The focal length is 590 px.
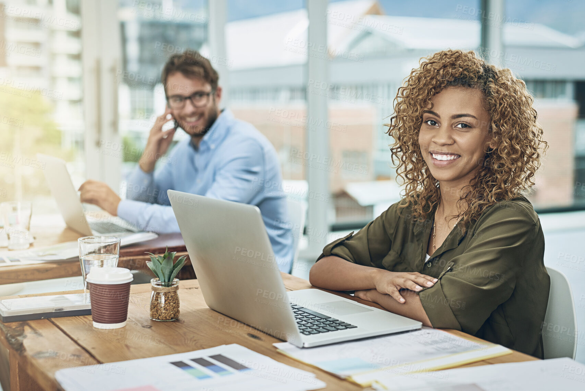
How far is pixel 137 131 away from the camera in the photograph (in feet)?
12.1

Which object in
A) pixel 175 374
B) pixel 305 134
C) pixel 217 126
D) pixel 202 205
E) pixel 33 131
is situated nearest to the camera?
pixel 175 374

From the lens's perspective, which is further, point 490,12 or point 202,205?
point 490,12

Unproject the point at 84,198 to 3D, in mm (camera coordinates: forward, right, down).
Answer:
(2305, -811, 13)

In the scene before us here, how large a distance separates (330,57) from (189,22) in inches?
39.5

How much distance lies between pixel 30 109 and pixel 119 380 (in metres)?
2.95

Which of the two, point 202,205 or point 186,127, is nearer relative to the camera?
point 202,205

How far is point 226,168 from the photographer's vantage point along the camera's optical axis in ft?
7.64

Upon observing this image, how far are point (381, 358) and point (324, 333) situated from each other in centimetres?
13

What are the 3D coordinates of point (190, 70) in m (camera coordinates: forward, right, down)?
(2.53, -0.43, -0.53)

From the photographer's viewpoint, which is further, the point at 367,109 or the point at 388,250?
the point at 367,109

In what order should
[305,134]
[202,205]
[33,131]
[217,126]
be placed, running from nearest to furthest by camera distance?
1. [202,205]
2. [217,126]
3. [33,131]
4. [305,134]

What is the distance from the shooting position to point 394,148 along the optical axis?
171 cm

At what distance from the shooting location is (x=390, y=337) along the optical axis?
3.47ft

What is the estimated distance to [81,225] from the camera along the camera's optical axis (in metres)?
2.09

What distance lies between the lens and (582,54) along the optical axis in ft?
17.2

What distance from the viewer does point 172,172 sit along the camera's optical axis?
9.24ft

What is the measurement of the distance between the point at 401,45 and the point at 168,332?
3.75m

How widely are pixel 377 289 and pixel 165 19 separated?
2.92 m

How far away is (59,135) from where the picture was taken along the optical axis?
137 inches

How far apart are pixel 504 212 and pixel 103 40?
293 centimetres

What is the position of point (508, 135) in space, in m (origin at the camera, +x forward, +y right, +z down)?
(1.40, 0.51, -0.14)

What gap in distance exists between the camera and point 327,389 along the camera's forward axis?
821 millimetres
